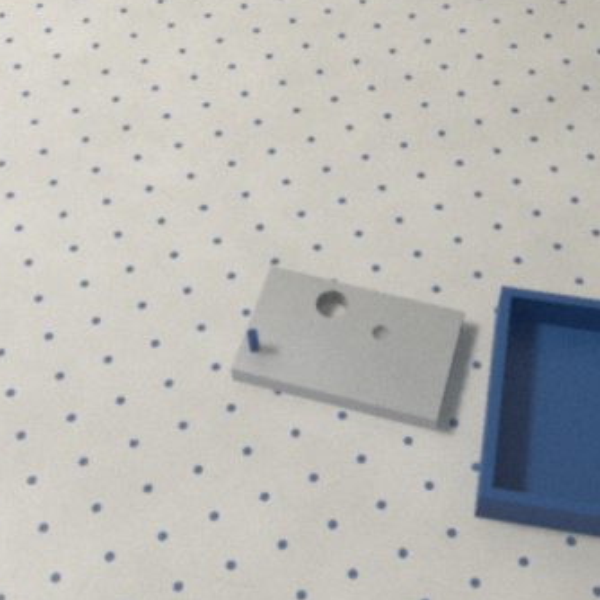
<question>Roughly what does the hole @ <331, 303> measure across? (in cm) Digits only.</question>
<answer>1.9</answer>
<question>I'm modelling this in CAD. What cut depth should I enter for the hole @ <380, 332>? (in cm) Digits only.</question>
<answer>0.5</answer>
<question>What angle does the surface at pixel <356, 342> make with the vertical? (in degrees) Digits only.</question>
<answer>90</answer>
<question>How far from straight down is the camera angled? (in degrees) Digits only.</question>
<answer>32</answer>
